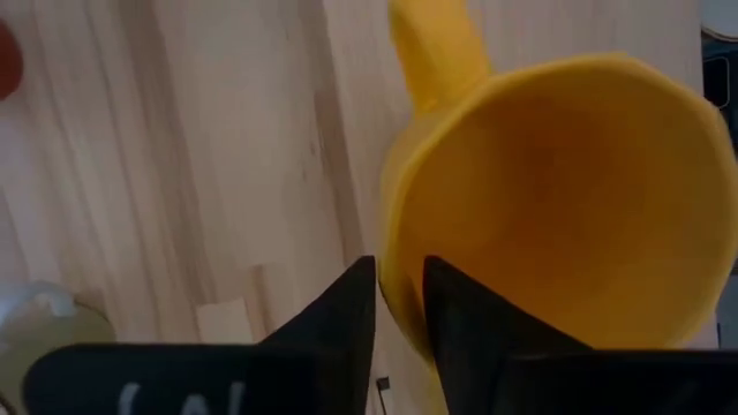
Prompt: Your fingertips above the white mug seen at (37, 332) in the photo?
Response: Yes.

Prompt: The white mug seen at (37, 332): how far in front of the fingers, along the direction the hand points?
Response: Roughly 15.5 cm.

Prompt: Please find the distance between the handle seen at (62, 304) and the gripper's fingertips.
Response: Roughly 33.6 cm.

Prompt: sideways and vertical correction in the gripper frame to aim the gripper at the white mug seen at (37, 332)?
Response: Left 28.7 cm, then down 14.3 cm.

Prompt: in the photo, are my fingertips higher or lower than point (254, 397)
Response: Higher.

